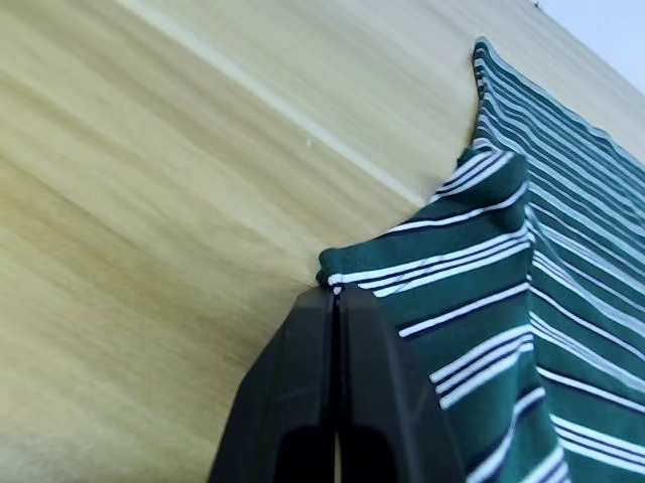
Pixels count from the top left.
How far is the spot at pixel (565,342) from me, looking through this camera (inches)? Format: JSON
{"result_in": 5.2}
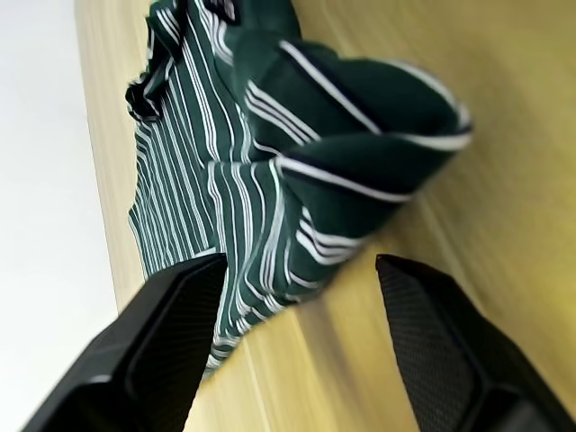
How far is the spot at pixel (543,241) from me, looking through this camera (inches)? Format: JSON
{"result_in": 2.7}
